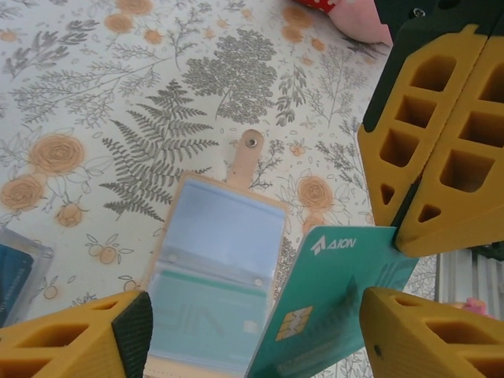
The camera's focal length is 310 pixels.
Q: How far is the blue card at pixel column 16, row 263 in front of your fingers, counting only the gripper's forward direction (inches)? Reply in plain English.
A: The forward offset of the blue card at pixel column 16, row 263 from the gripper's fingertips along the approach axis is 3.5 in.
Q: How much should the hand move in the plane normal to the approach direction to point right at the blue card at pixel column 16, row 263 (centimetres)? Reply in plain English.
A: To center the blue card at pixel column 16, row 263 on the tool axis, the gripper moves 15.5 cm left and 5.8 cm down.
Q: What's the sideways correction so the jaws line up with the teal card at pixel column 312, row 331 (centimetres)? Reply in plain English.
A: I need to move sideways to line up with the teal card at pixel column 312, row 331, and the move is 1.7 cm right.
